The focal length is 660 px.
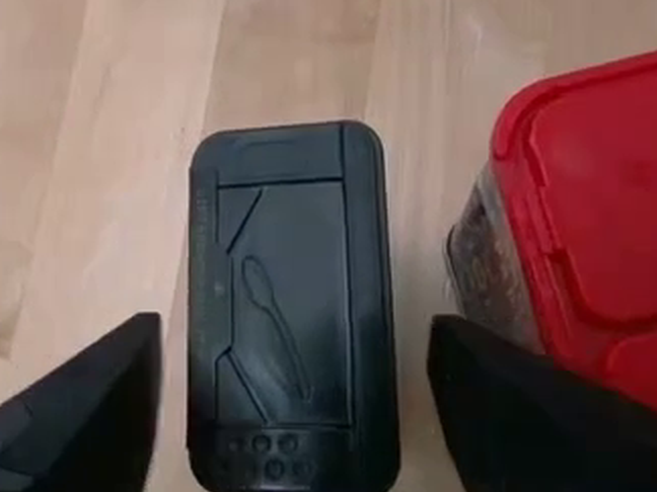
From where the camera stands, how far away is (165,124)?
0.194m

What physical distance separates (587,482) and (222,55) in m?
0.162

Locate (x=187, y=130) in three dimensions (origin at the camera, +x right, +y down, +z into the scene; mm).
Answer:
(-42, -35, 193)

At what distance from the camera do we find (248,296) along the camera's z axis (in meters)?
0.099

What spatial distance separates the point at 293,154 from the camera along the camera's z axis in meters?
0.104

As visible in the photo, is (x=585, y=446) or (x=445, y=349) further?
(x=445, y=349)

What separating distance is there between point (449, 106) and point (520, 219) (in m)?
0.097

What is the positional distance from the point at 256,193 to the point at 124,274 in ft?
0.315

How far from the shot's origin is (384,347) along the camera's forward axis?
98 mm

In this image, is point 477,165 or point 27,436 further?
point 477,165

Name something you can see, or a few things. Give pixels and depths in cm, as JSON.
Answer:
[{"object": "black-lidded dark tin", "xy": [288, 306], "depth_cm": 9.8}]

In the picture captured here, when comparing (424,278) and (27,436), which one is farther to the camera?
(424,278)

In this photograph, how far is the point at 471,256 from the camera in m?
0.144

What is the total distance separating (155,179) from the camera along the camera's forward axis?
19.0 cm

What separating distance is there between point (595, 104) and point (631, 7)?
0.361ft

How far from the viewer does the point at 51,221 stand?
19.0cm

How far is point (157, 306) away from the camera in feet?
0.598

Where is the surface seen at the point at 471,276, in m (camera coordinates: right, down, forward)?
(0.031, 0.007, 0.150)
